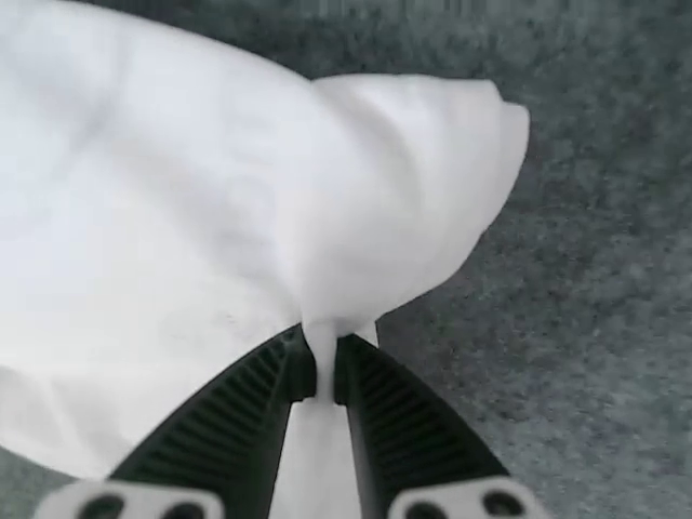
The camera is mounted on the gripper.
Is it more than 8 inches from the camera to the white shirt at pixel (216,195)?
(a) No
(b) Yes
Answer:
(a)
Is it more than 2.4 inches from the camera to point (47,138)?
(a) No
(b) Yes
Answer:
(b)
Is it more than 3 inches from the camera to point (223,421)?
(a) No
(b) Yes
Answer:
(b)
Is it more than 3 inches from the camera to point (571,228)?
(a) No
(b) Yes
Answer:
(b)
